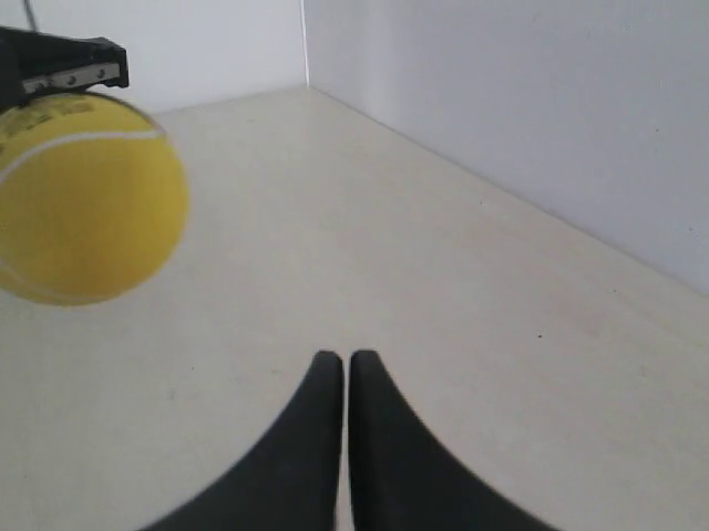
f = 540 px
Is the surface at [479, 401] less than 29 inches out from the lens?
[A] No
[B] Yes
B
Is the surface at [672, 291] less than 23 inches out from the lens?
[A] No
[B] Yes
B
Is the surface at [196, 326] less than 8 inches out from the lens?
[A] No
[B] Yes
A
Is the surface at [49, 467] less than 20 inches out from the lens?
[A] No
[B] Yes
B
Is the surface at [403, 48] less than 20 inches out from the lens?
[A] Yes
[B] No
B
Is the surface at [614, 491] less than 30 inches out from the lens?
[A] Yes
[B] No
A
